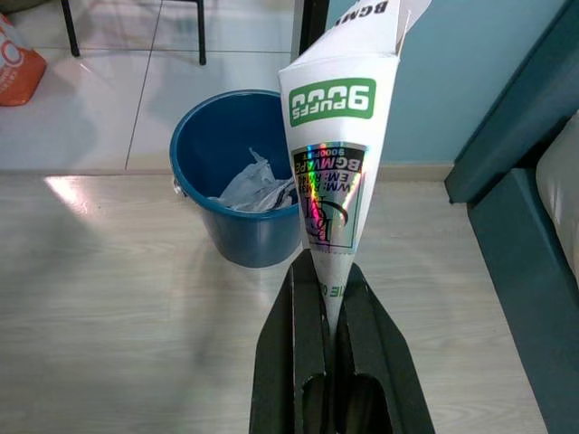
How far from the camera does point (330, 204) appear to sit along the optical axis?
0.071m

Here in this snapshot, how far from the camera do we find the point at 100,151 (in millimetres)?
974

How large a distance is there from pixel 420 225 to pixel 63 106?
1040mm

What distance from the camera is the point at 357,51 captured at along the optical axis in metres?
0.067

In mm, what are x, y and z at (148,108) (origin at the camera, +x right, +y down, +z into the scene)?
(-416, -299, 1076)

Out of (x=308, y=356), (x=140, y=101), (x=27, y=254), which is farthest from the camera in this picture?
(x=140, y=101)

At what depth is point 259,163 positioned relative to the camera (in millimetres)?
851

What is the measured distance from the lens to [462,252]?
0.896 metres

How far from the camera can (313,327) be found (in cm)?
6.8

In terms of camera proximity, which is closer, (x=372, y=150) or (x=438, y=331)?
(x=372, y=150)

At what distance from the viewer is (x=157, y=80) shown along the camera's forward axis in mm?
1144

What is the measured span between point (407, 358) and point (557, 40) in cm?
76.8

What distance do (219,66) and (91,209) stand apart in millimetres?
623

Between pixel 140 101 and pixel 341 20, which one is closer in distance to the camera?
pixel 341 20

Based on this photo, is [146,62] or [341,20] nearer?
[341,20]

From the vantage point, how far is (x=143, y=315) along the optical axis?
771 millimetres

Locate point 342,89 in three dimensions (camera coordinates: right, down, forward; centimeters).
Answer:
(0.9, -2.1, 6.6)

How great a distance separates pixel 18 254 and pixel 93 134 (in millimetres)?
363

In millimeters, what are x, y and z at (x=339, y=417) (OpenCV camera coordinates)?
(11, 46, 81)

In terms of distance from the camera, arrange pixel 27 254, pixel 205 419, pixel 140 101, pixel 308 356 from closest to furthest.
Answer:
pixel 308 356 → pixel 205 419 → pixel 27 254 → pixel 140 101

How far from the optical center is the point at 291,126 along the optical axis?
0.070 metres

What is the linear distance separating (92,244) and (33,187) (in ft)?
0.764

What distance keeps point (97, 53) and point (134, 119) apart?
1.110 ft
